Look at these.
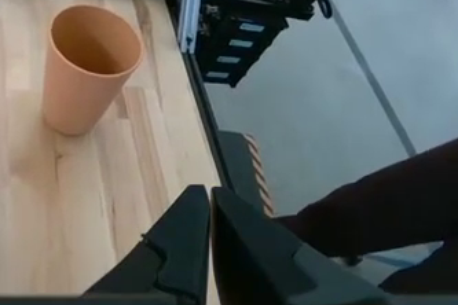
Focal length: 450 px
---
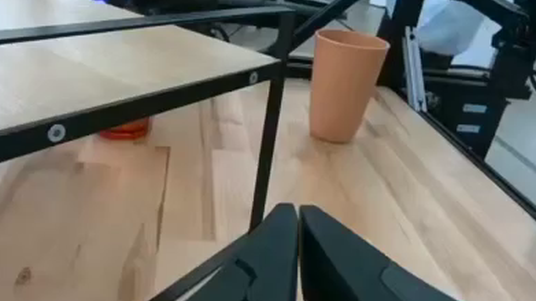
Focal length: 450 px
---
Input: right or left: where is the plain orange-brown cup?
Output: right
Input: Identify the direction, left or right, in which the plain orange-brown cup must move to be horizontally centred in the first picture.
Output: right
